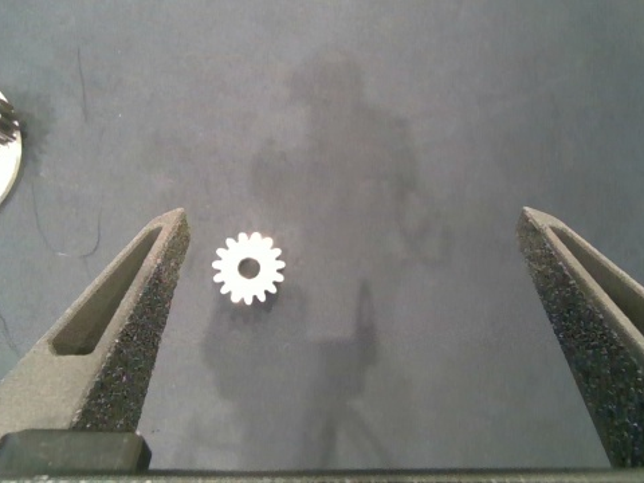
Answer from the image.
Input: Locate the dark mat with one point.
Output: (440, 161)
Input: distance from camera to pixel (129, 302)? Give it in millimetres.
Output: 88 mm
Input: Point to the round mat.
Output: I can't see the round mat here.
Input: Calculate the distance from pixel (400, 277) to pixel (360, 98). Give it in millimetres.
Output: 149 mm
